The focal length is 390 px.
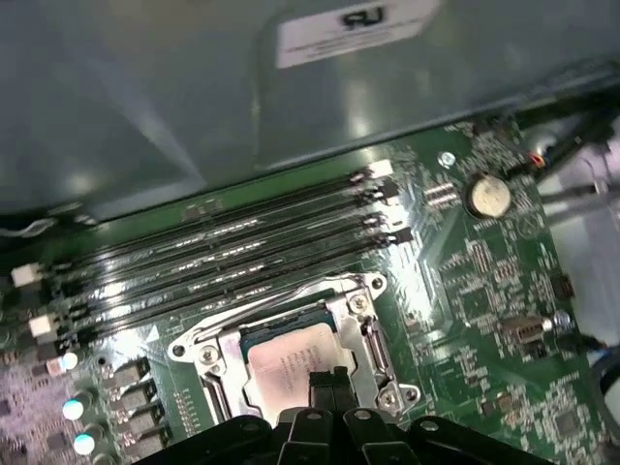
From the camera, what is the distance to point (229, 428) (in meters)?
0.097

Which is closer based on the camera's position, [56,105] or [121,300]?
[56,105]

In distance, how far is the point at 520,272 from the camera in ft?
0.632

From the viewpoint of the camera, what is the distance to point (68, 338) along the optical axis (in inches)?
5.88

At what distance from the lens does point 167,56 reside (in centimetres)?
6.1

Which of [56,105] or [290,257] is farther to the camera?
[290,257]

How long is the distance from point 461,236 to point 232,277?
112mm

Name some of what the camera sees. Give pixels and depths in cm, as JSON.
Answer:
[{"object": "cpu", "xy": [285, 362], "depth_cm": 16.7}, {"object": "cover", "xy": [225, 355], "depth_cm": 16.5}]

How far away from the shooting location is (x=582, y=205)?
0.215 meters

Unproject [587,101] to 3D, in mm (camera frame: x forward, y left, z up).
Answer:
(217, -159, 77)

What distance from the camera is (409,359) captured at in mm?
183

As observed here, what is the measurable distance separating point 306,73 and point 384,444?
0.087 m

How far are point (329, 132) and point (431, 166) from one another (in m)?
0.069

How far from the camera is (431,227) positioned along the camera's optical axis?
18.6cm

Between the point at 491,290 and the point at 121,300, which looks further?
the point at 491,290

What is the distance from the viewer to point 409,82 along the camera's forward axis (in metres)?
0.110

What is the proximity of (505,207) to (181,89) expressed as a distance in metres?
0.165

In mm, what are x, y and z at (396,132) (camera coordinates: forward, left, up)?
(179, -41, 49)
